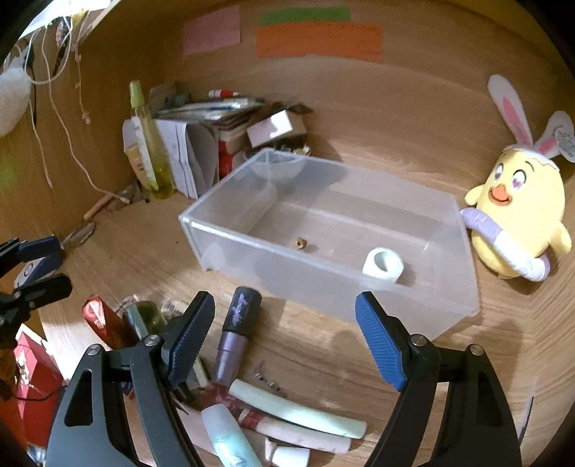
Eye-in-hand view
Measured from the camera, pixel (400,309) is 14.2 centimeters away.
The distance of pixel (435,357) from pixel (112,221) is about 45.9 centimeters.
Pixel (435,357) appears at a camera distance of 5.7 centimeters.
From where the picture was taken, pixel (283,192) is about 32.0 centimeters away.
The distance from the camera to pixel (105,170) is 33.9 centimeters.
